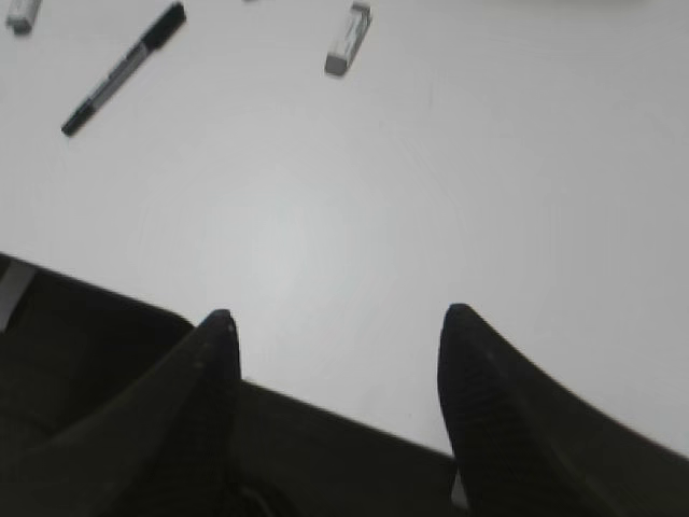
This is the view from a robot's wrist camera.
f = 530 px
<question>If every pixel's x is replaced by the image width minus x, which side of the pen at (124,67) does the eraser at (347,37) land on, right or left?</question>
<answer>left</answer>
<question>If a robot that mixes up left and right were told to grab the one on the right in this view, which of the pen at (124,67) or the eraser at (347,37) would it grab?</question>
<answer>the pen</answer>
